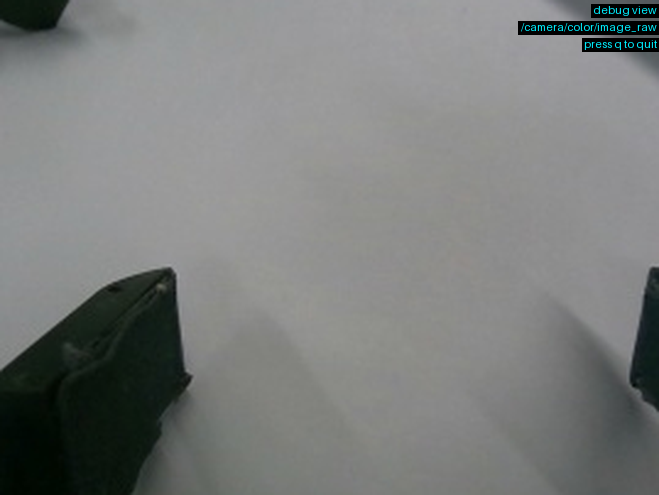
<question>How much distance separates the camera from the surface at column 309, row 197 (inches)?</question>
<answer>It's roughly 5.0 in from the lens.</answer>
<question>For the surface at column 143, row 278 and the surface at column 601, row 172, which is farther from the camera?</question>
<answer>The surface at column 601, row 172, it's more distant.</answer>
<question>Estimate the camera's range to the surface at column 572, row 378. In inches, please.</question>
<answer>Approximately 4.0 in.</answer>
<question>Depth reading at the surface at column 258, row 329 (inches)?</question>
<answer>The camera is 4.3 in from the surface at column 258, row 329.</answer>
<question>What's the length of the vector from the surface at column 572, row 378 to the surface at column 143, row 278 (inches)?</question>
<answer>About 3.2 in apart.</answer>
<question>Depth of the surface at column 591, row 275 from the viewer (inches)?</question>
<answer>Looks like 4.4 in.</answer>
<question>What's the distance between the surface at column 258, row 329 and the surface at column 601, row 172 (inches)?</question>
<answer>About 3.5 in apart.</answer>
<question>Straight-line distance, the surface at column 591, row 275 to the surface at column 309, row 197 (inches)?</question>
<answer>Estimated: 2.6 in.</answer>
